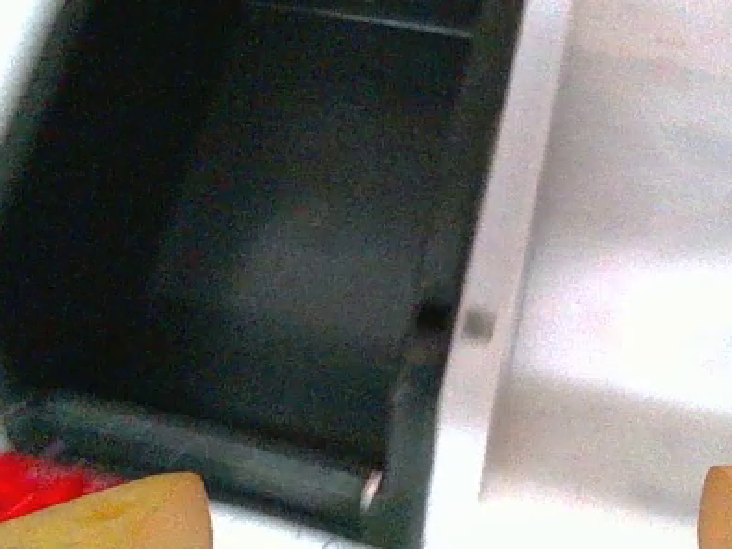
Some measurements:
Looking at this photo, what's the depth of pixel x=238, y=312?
About 0.244 m
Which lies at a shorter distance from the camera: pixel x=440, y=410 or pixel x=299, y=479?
Pixel x=440, y=410
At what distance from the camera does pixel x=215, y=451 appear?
About 0.194 m
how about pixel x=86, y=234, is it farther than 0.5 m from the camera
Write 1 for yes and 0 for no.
0
